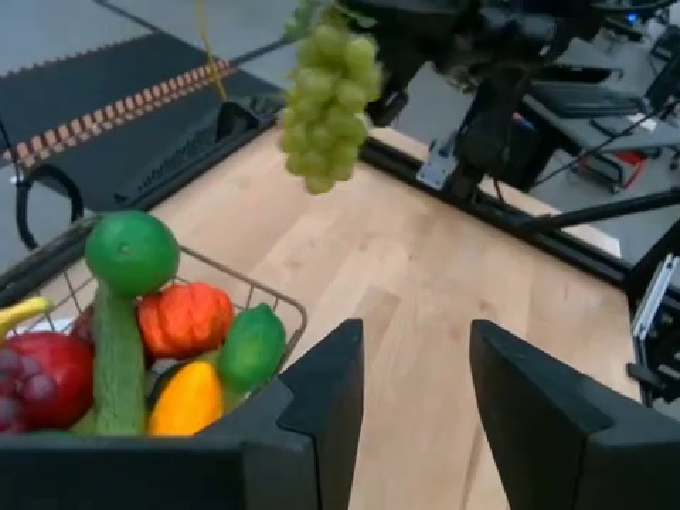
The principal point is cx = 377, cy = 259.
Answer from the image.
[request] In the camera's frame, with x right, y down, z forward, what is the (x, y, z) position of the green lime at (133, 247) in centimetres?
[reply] (-18.1, -0.9, 33.9)
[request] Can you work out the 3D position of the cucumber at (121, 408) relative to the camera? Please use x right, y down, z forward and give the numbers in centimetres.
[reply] (-17.3, 10.1, 30.7)
